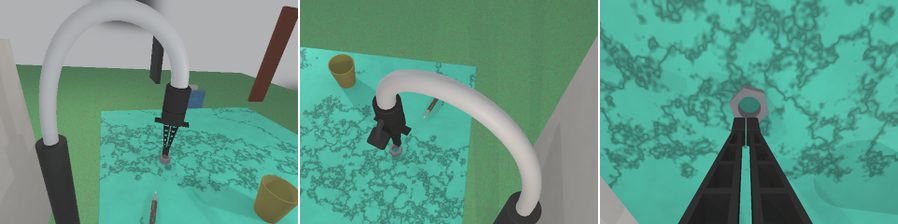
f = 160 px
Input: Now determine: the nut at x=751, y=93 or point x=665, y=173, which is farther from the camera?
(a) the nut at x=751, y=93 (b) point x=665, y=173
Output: b
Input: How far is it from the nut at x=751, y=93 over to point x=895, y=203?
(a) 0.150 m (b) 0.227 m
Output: b
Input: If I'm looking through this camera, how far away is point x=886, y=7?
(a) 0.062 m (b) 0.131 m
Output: b
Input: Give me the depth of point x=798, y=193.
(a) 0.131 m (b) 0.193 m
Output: b
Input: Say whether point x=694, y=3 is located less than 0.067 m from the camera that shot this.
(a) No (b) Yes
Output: a
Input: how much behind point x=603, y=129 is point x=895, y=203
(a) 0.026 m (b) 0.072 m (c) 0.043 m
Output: a
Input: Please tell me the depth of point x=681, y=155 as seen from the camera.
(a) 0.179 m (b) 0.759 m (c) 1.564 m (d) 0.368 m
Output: a
